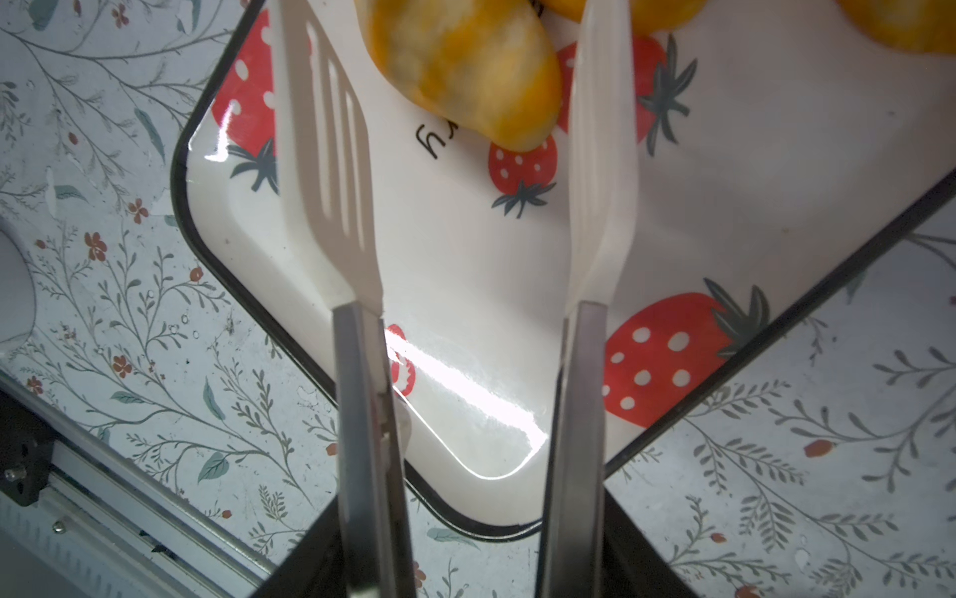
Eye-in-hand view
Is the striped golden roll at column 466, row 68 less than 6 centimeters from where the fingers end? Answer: no
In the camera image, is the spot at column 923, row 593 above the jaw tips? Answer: No.
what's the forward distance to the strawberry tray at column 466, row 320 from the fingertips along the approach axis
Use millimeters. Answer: 87 millimeters.
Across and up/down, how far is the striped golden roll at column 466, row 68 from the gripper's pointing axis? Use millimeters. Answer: 4 millimeters left and 102 millimeters up.
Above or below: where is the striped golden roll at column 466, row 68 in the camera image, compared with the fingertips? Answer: Above.
